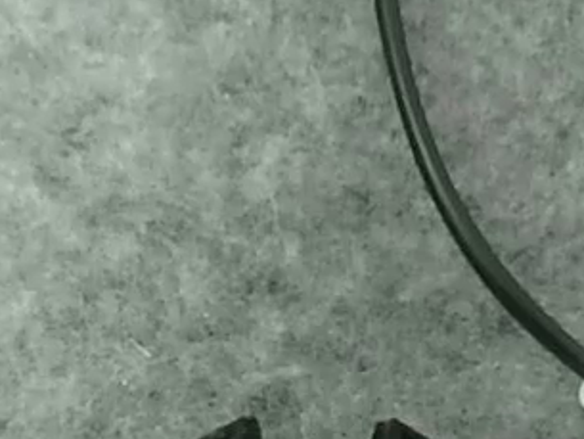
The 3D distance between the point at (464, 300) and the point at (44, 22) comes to 8.0 cm.
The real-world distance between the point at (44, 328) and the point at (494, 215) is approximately 7.5 cm.
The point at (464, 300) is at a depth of 14.1 cm.
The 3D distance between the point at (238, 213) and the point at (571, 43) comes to 6.2 cm.
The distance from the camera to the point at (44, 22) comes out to 14.1 cm.
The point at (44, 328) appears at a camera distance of 13.8 cm.
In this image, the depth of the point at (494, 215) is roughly 14.2 cm.
